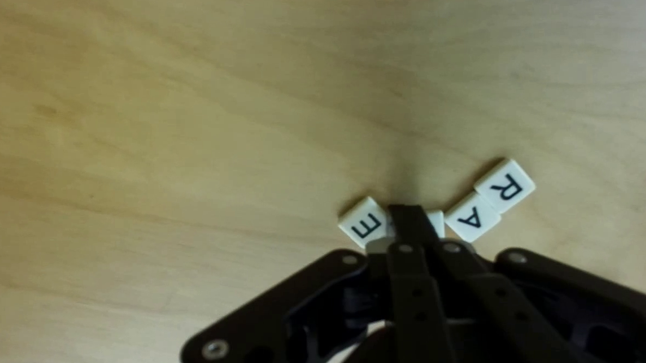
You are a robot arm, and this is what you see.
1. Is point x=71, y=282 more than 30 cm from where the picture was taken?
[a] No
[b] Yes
a
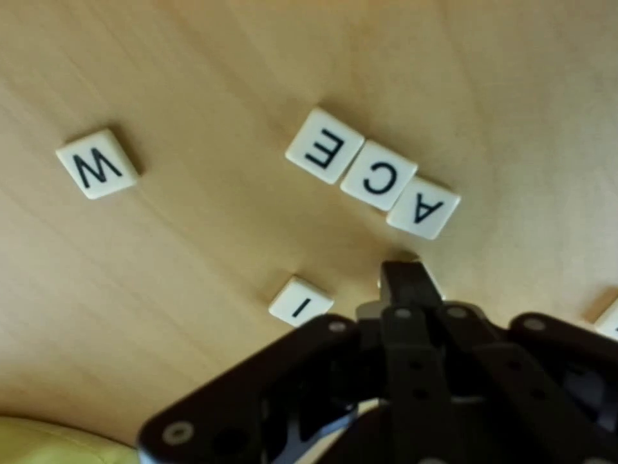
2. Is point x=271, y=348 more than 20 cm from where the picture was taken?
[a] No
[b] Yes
a
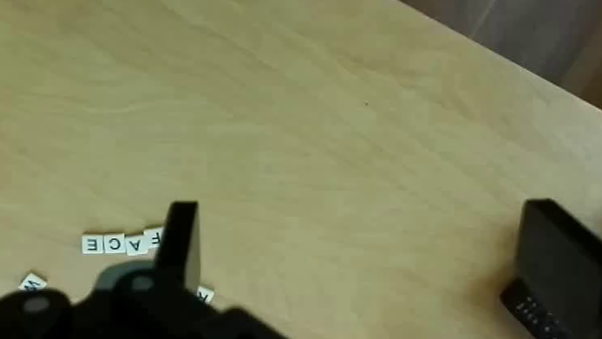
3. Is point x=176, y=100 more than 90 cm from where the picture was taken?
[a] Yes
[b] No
b
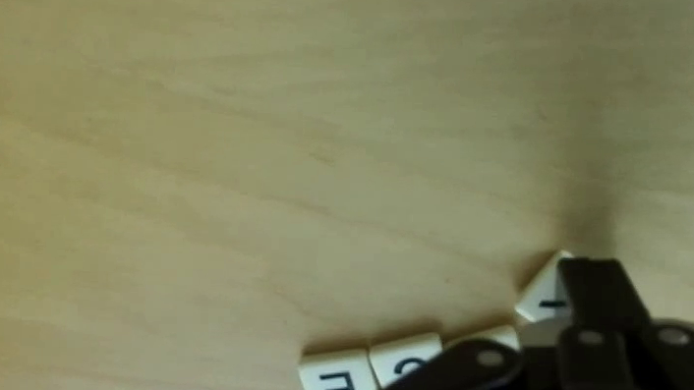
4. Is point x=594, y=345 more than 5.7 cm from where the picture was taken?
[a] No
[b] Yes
b
